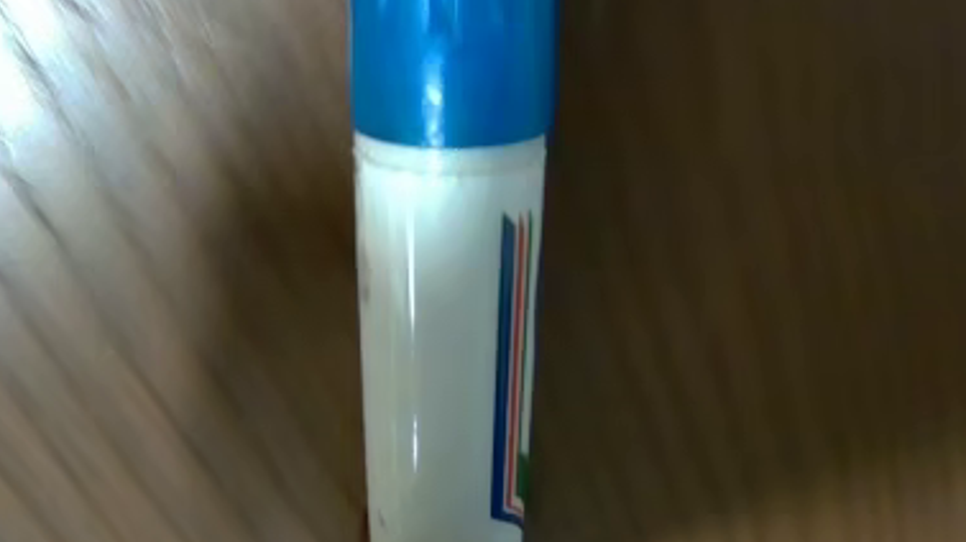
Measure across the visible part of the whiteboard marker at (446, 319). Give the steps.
Real span ≈ 1.4 cm
Edge pixels: (361, 319), (532, 319)
Apparent span = 532 - 361 = 171 px
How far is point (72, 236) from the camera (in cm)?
7.5
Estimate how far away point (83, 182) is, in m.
0.073
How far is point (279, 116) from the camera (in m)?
0.072
